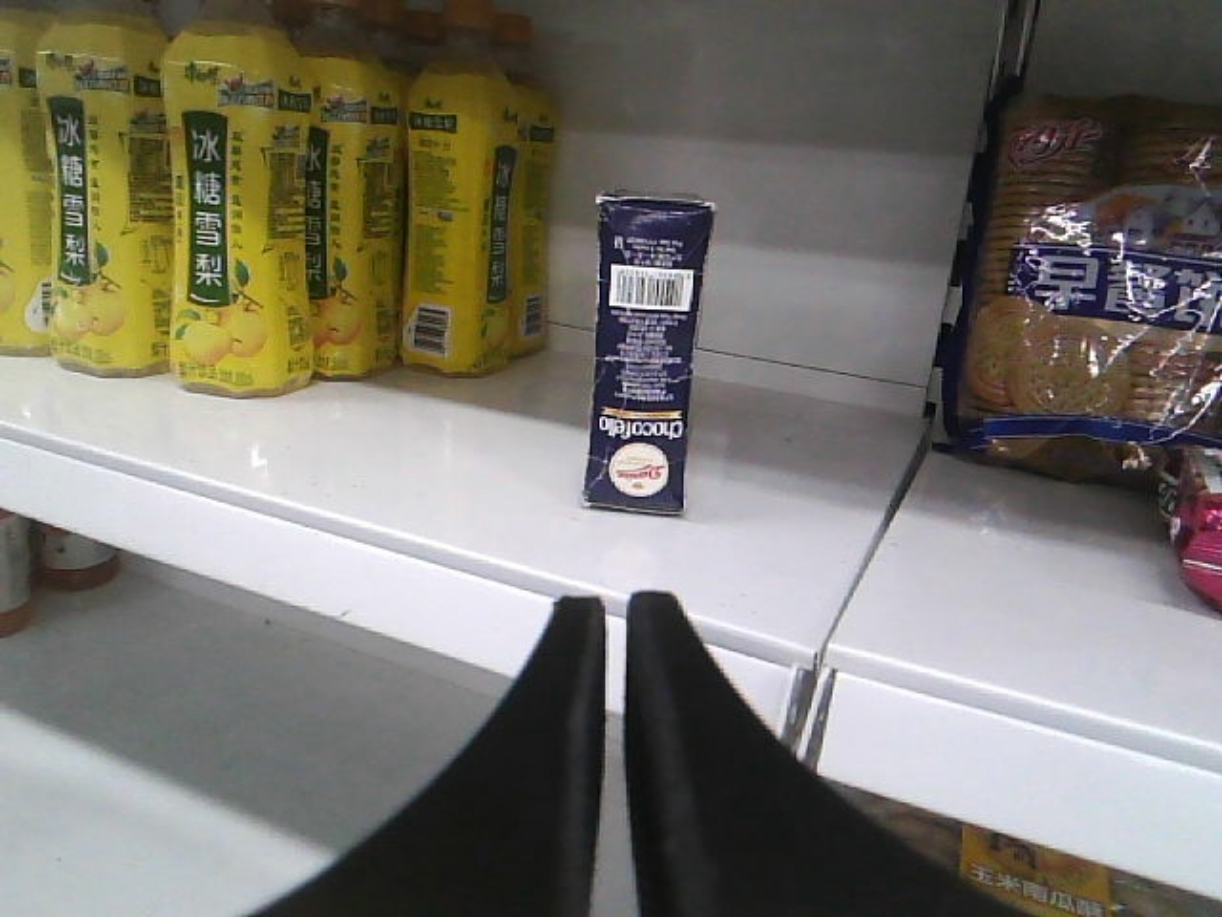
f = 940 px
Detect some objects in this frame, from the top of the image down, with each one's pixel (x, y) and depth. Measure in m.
- yellow drink bottle: [100, 85]; 0.456 m
- yellow drink bottle: [239, 100]; 0.438 m
- yellow drink bottle: [463, 119]; 0.526 m
- yellow drink bottle: [25, 163]; 0.496 m
- yellow drink bottle: [354, 197]; 0.509 m
- yellow drink bottle: [529, 205]; 0.610 m
- dark blue box: [653, 249]; 0.342 m
- yellow and black package: [1091, 329]; 0.447 m
- brown jar: [67, 560]; 0.825 m

